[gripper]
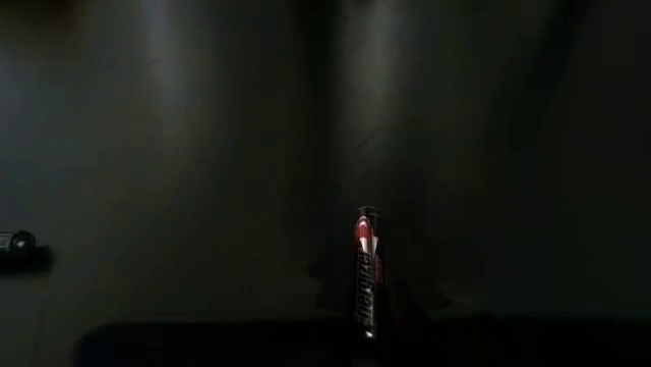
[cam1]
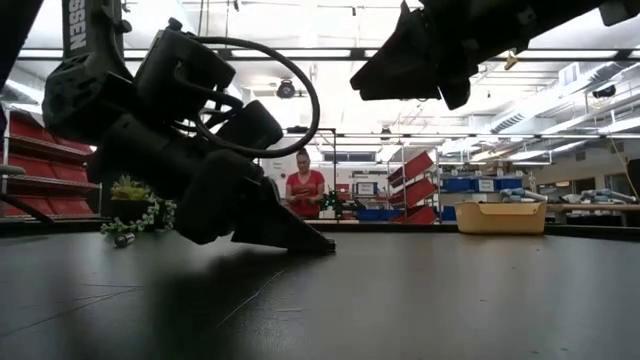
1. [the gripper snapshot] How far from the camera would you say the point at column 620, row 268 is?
85mm
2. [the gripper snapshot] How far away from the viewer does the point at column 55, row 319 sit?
82mm
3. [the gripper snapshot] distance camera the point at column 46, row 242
95mm
